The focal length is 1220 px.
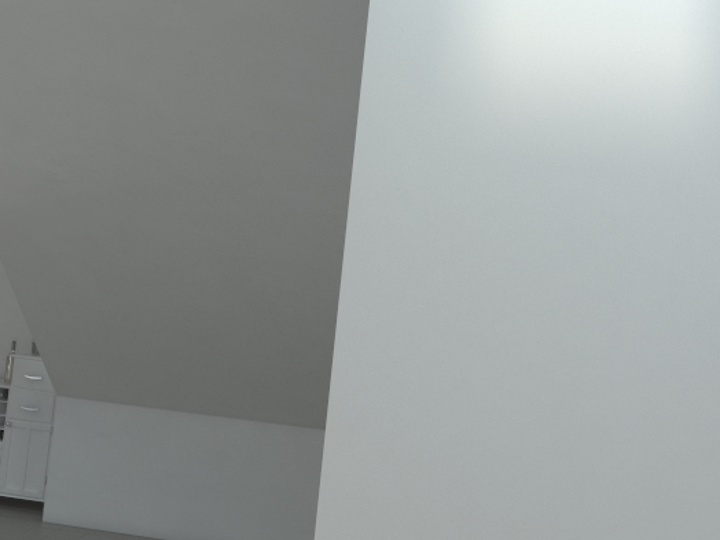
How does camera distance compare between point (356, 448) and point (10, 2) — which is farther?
point (10, 2)

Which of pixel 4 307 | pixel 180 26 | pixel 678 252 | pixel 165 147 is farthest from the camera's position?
pixel 4 307

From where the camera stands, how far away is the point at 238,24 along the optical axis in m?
5.74

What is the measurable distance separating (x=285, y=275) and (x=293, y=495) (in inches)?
79.5

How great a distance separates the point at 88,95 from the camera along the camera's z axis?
6.28 m

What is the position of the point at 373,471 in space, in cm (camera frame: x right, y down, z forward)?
(3, 55, 336)

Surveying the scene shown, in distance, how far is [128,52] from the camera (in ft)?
19.7

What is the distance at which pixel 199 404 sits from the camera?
8.53 m

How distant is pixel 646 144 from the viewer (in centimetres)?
331

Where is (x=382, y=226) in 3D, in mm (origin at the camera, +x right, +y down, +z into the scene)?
(62, -122, 3390)

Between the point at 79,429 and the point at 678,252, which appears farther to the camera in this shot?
the point at 79,429

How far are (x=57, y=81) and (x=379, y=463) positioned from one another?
3.64 meters

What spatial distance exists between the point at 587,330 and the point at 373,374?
59cm

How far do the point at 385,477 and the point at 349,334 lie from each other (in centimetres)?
40

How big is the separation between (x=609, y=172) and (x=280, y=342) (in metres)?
4.66

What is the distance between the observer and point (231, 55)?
5906 mm

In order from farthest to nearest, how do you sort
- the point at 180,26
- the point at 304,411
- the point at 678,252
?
1. the point at 304,411
2. the point at 180,26
3. the point at 678,252

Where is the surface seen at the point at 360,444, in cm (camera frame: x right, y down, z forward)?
(0, 48, 337)

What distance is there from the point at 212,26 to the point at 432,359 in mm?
2949

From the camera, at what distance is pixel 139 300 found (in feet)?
25.1

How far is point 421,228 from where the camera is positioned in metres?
3.37

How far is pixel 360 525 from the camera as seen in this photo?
3356 mm

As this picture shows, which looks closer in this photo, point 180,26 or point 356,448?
point 356,448
